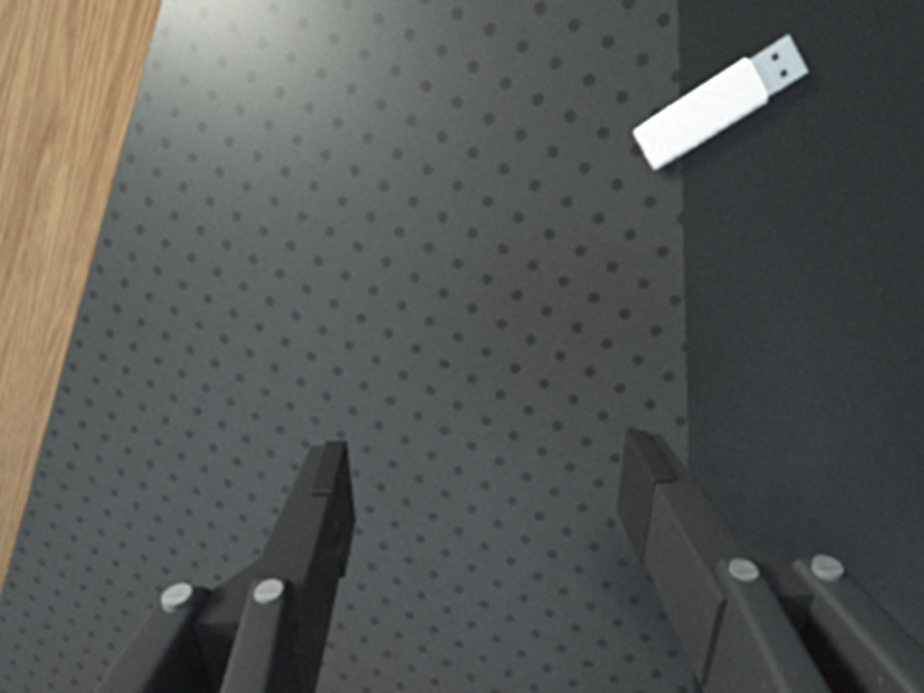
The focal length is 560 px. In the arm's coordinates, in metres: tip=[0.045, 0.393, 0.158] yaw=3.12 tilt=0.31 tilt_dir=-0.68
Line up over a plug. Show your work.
Plug: pixel (720, 102)
Where the gripper would land: (516, 395)
Offset right in the picture ≈ 0.061 m
Offset up in the picture ≈ 0.096 m
Picture right, in the arm's axes = (cos(yaw), sin(yaw)) = (cos(3.12), sin(3.12)) = (-1.000, 0.022)
Picture up, in the arm's axes = (-sin(yaw), cos(yaw)) = (-0.022, -1.000)
Move = offset right · picture right + offset up · picture up = 0.061 · (-1.000, 0.022) + 0.096 · (-0.022, -1.000) = (-0.063, -0.095) m
Goal = tip + move = (0.045, 0.393) + (-0.063, -0.095) = (-0.018, 0.298) m
Length of the move = √((-0.063)² + (-0.095)²) = 0.114 m
Already lined up (within 0.02 m)? 0.114 ≥ 0.02, so no
